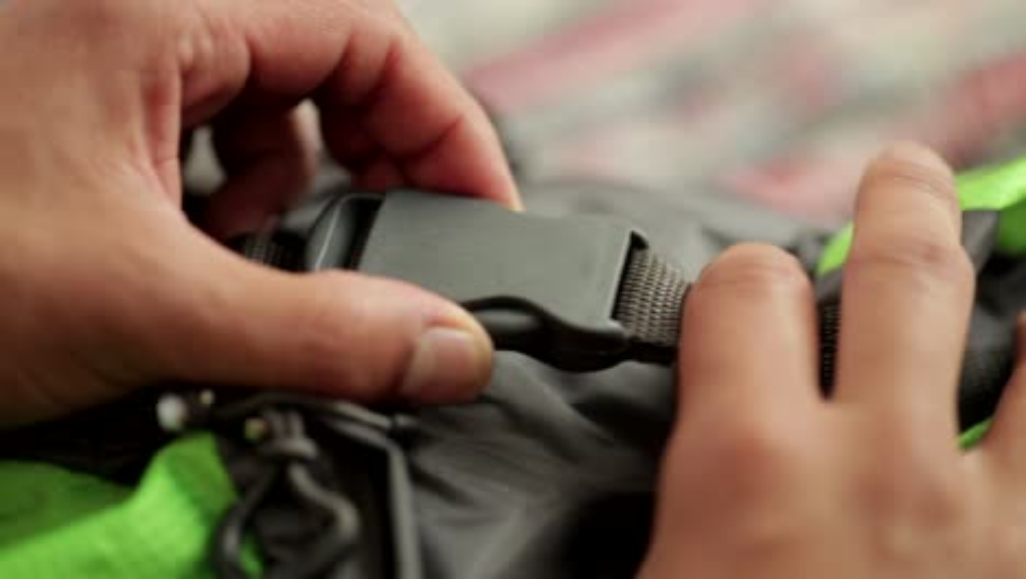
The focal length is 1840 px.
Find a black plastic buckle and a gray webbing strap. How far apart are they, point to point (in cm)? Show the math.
Black plastic buckle: pixel (494, 266), depth ≈ 30.1 cm
Gray webbing strap: pixel (652, 305), depth ≈ 29.7 cm
Offset across the image ≈ 2.6 cm
Depth offset = 30.1 - 29.7 = 0.4 cm
Distance = sqrt(offset across the image^2 + depth offset^2) = sqrt(2.6^2 + 0.4^2) = 2.6 cm
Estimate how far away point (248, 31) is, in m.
0.31
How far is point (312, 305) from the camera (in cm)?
27.1
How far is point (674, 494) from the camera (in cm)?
26.7
